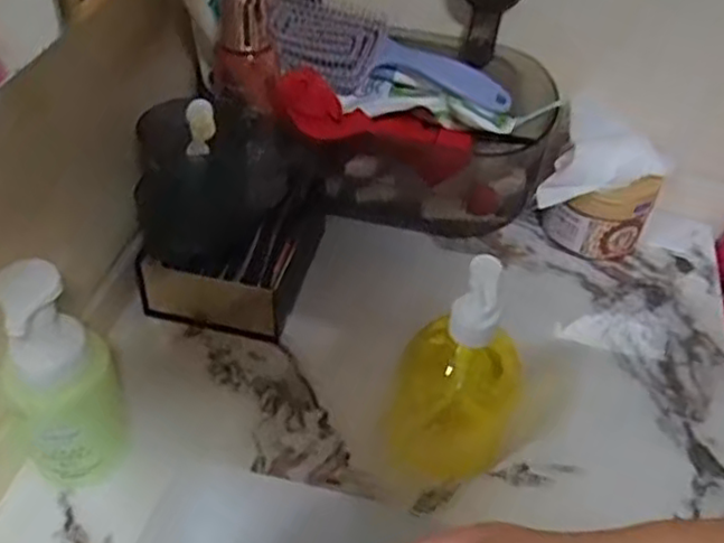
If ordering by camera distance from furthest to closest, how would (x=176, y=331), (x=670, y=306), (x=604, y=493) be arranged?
(x=670, y=306) → (x=176, y=331) → (x=604, y=493)

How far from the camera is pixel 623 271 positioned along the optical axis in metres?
0.717

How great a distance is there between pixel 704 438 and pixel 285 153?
40.6cm

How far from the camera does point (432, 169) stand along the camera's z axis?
0.656m

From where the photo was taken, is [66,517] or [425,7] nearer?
[66,517]

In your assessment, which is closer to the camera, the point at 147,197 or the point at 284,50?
the point at 147,197

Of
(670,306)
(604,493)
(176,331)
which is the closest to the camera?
(604,493)

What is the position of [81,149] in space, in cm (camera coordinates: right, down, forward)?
(-20.0, -8.7, 53.7)

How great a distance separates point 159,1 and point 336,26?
0.532ft

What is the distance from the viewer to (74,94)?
524mm

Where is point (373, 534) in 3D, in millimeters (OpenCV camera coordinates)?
(8, 187, 533)

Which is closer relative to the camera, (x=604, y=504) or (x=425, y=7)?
(x=604, y=504)

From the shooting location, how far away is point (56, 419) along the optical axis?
1.538 feet

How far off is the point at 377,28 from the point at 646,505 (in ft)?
1.469

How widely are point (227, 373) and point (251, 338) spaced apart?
1.54 inches

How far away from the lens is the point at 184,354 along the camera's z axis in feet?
1.991

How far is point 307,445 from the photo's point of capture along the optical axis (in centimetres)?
54.8

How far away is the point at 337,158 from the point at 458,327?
0.243 metres

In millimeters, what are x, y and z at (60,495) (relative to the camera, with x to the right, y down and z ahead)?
(-202, 150, 503)

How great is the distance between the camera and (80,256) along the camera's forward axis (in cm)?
54.2

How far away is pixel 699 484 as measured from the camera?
54.6 centimetres

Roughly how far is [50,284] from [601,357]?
0.431m

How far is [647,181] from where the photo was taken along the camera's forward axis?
67.7cm
